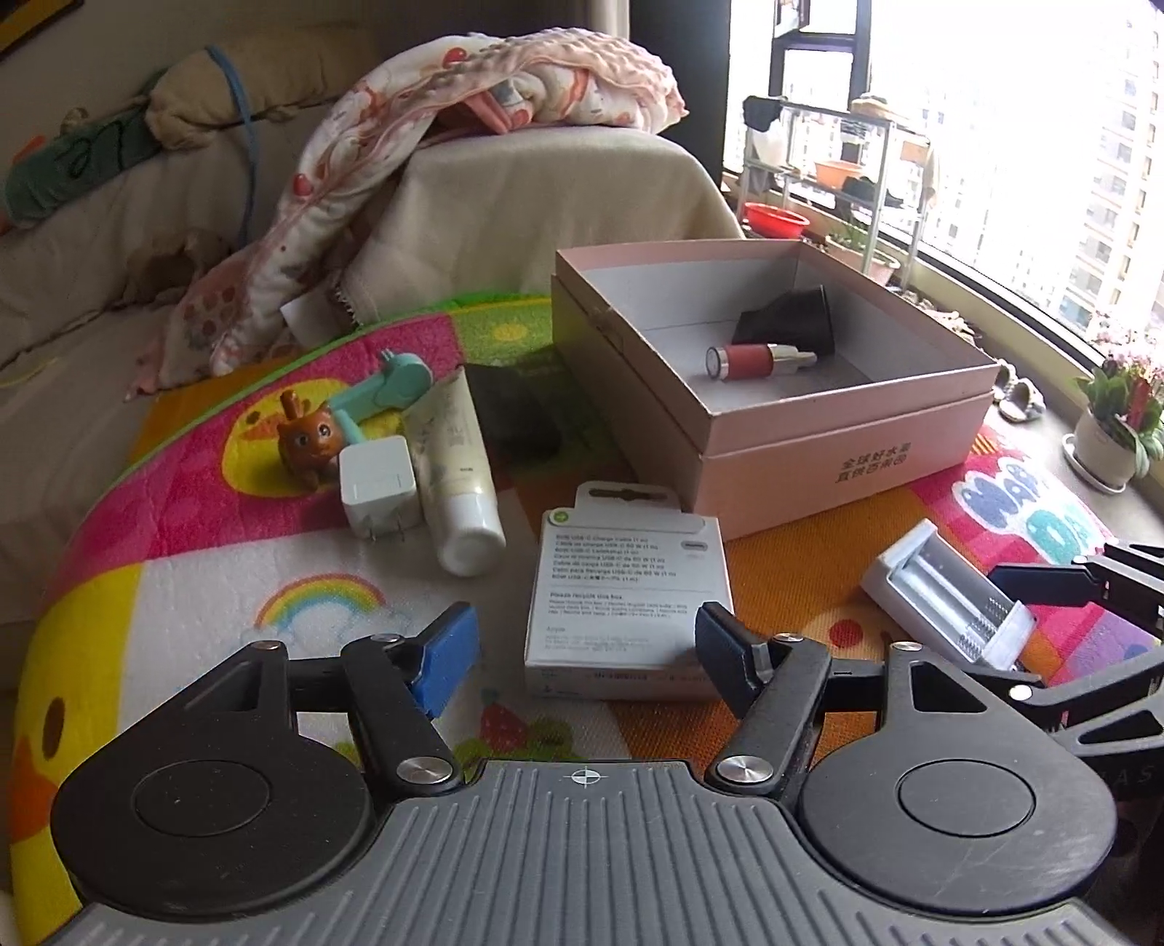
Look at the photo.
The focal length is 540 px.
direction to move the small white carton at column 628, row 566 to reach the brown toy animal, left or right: left
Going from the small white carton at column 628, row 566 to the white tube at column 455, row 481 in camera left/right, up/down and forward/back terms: 6.8cm to the left, 3.0cm up and 3.1cm forward.
